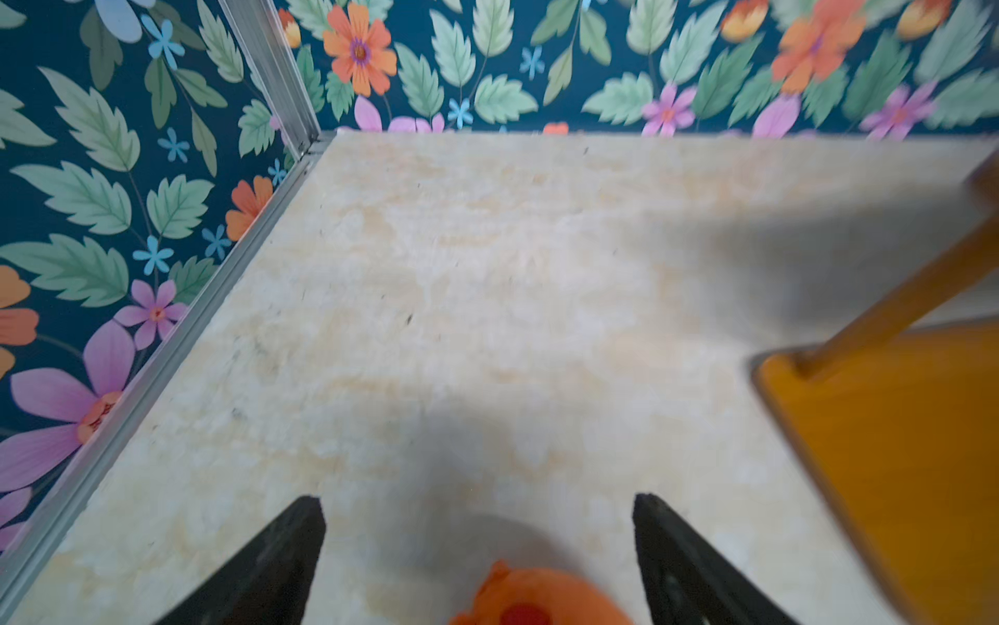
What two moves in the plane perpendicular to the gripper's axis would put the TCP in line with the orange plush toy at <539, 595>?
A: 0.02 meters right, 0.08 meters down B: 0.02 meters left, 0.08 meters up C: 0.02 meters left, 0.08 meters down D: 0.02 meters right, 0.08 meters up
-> A: 0.02 meters right, 0.08 meters down
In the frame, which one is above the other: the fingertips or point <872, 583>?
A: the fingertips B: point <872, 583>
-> A: the fingertips
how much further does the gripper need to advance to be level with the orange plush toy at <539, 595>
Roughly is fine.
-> 0.02 meters
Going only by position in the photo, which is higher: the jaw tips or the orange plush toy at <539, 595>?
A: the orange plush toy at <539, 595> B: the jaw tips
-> B: the jaw tips
